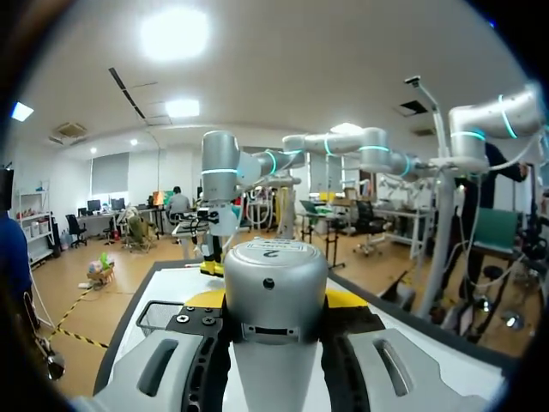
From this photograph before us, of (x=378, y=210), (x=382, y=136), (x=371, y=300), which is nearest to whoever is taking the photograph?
(x=371, y=300)

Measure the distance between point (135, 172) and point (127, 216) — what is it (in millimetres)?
1803

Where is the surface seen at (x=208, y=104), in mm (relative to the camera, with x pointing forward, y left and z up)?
(2611, 1227, 1899)

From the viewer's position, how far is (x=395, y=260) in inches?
92.50

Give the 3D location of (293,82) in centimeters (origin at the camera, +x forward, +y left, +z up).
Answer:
(212.5, -21.4, 186.3)

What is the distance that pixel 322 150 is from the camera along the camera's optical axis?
2.487 ft

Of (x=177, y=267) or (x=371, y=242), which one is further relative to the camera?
(x=371, y=242)

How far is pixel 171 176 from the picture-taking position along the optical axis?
14.280 feet

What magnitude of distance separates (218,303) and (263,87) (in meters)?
2.89

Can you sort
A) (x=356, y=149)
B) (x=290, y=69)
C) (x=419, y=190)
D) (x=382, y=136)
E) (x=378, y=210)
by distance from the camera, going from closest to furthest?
(x=382, y=136) < (x=356, y=149) < (x=290, y=69) < (x=419, y=190) < (x=378, y=210)

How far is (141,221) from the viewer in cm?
277.5

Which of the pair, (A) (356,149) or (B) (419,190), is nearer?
(A) (356,149)

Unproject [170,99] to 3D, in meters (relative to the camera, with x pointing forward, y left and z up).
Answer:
(2.139, 1.762, 1.827)

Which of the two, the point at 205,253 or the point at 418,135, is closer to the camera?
the point at 205,253

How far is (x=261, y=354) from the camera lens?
6.8 centimetres

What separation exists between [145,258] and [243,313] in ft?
11.30

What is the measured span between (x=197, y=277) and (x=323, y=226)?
3.92m

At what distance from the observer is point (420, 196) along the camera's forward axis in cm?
275.4

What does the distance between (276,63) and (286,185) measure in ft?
5.20

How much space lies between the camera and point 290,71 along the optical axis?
6.064ft

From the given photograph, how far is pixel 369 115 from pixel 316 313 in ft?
12.92

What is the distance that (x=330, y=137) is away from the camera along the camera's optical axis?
0.71m

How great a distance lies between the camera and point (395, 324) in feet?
0.92
